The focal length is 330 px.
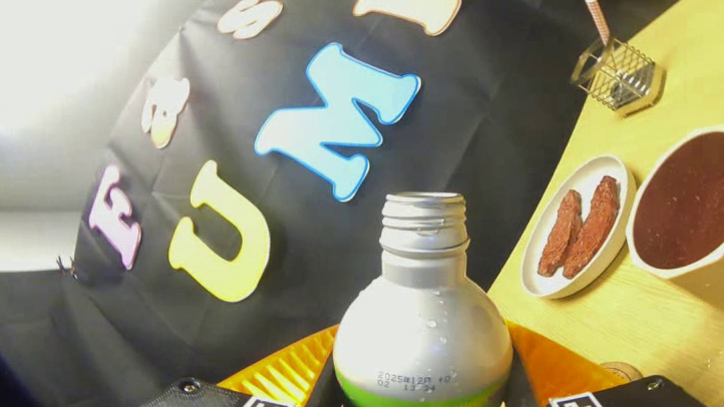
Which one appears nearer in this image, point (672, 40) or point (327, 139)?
point (672, 40)

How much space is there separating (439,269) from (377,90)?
64.2cm

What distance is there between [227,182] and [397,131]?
0.41 metres

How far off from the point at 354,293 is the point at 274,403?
57.7cm

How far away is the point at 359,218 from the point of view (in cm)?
64.3

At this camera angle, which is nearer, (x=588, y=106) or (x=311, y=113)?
(x=588, y=106)

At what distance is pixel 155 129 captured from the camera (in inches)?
32.65

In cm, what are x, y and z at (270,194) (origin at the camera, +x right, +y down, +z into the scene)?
(-20.0, -2.0, 69.3)

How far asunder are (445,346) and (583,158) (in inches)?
19.23

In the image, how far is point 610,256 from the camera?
232 mm

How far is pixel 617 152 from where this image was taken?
327mm

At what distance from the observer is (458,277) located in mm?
99

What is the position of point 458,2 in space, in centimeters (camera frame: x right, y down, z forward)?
(21.6, -58.1, 65.3)

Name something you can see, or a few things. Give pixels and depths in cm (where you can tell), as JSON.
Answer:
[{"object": "small wire basket", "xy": [619, 74]}, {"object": "small round disc", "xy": [625, 371]}, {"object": "silver bottle", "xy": [421, 352], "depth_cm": 8.6}, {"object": "striped straw", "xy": [598, 19], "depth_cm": 25.6}, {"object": "small white plate", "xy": [548, 282], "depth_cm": 30.8}]

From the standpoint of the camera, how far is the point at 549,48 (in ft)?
1.93

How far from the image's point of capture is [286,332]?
658 millimetres

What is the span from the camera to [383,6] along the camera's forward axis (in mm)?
699
